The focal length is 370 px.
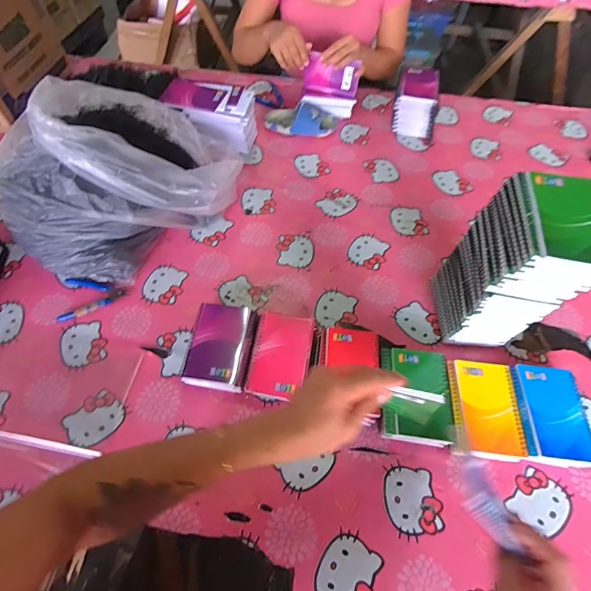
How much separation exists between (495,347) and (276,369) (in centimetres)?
36.9

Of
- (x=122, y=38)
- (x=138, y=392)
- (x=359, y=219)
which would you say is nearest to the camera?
(x=138, y=392)

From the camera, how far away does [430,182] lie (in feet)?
2.819

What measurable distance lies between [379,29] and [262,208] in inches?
26.59

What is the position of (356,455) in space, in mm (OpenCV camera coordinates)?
(87, 230, 549)

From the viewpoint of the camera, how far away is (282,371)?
1.935 feet

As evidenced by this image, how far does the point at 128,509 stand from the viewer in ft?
1.134

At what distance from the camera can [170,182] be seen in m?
0.602

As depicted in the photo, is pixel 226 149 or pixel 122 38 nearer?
pixel 226 149

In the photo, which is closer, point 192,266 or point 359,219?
point 192,266

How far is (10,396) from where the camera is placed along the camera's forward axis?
56.8 cm

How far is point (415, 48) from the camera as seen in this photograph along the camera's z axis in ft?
6.426

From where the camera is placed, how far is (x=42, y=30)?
3.052 ft

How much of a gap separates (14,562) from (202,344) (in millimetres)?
334

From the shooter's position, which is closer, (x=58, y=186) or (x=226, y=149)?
(x=58, y=186)

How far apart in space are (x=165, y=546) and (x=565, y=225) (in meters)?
0.615

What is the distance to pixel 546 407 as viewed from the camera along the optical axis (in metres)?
0.568

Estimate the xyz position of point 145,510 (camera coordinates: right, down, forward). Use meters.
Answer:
(-0.143, 0.203, 0.353)

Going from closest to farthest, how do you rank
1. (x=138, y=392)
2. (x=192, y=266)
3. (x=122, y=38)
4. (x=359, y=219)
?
(x=138, y=392)
(x=192, y=266)
(x=359, y=219)
(x=122, y=38)

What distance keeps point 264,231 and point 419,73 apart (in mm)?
577

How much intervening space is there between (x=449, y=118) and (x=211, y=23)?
189.0cm

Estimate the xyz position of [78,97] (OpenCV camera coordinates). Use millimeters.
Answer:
(-388, -353, 630)

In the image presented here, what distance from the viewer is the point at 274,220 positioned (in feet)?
2.553
